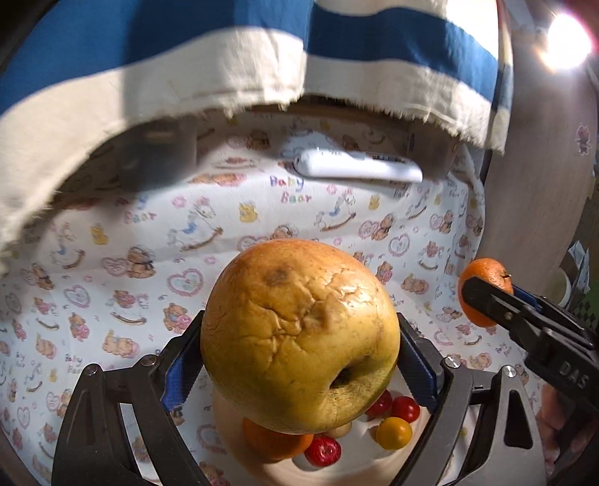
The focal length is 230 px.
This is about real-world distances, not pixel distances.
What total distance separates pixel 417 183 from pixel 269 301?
25.5cm

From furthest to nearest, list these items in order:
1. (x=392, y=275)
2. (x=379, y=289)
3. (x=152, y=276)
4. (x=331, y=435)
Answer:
(x=392, y=275) → (x=152, y=276) → (x=331, y=435) → (x=379, y=289)

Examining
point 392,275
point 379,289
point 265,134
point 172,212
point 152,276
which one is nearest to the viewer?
point 379,289

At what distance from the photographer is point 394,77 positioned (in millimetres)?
147

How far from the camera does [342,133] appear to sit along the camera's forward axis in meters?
0.305

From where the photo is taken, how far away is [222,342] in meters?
0.069

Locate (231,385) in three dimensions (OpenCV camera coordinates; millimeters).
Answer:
(-23, 46, 66)

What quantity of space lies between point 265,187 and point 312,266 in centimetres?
12.4

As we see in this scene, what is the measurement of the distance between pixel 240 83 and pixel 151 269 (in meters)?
0.169

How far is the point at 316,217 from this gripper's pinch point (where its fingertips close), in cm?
10.7

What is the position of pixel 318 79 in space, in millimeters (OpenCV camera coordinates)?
(21, -173, 185)

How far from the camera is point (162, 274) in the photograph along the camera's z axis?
18.3 cm

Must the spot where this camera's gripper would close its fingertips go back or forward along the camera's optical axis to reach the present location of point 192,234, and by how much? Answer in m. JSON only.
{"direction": "forward", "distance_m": 0.043}

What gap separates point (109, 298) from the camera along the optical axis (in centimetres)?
16.8

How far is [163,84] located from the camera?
0.086 metres

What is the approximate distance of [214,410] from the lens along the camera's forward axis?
0.128 m

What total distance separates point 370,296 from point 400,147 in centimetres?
33.6

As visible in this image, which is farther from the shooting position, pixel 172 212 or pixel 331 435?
pixel 172 212

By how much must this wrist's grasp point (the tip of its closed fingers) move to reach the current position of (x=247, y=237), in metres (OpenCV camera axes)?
(-0.044, -0.046, 0.066)

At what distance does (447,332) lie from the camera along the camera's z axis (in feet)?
0.816

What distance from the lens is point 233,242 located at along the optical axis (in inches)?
7.65

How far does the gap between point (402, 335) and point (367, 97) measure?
0.719 ft

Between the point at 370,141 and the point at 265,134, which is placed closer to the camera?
the point at 265,134

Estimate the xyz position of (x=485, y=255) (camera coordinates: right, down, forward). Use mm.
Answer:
(340, 10, 316)

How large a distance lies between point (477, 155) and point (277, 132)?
1.116 ft

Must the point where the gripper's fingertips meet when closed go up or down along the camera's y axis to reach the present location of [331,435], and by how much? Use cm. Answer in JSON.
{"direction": "down", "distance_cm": 10.0}

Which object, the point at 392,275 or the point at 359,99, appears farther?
the point at 392,275
